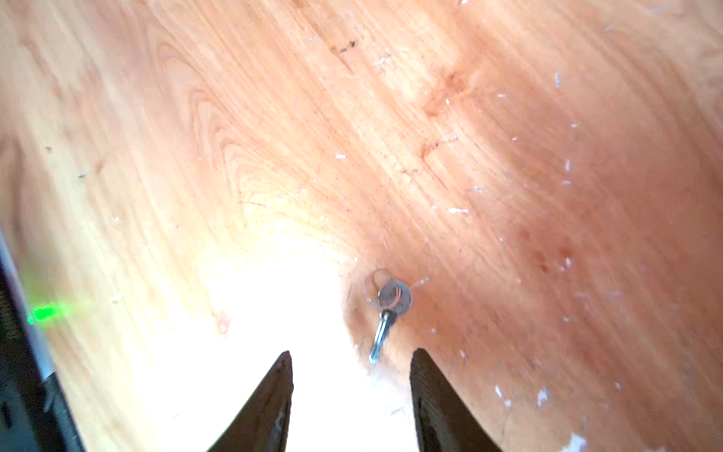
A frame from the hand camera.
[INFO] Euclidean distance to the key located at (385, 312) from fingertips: 3.9cm
